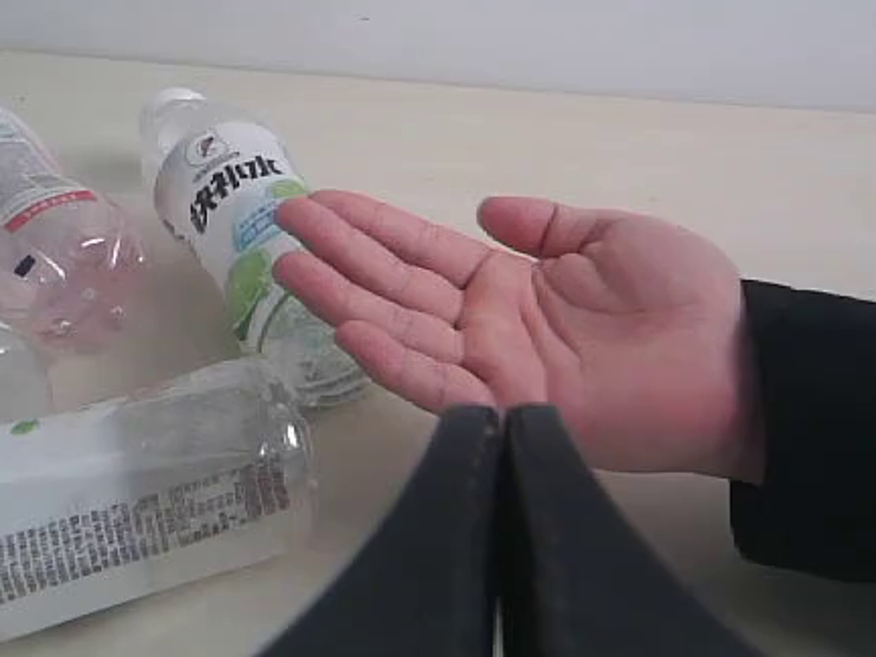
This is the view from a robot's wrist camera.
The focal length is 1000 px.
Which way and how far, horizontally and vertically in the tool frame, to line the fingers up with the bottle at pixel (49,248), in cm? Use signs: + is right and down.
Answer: (-16.8, 8.1)
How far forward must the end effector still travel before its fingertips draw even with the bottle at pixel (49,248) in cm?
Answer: 25.7
